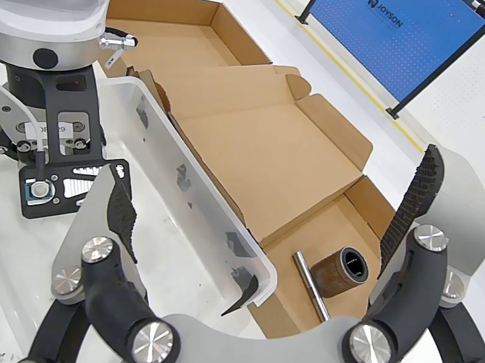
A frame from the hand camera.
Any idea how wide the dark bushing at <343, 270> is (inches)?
Around 1.9 in.
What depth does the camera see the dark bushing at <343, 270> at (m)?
Around 0.383 m.
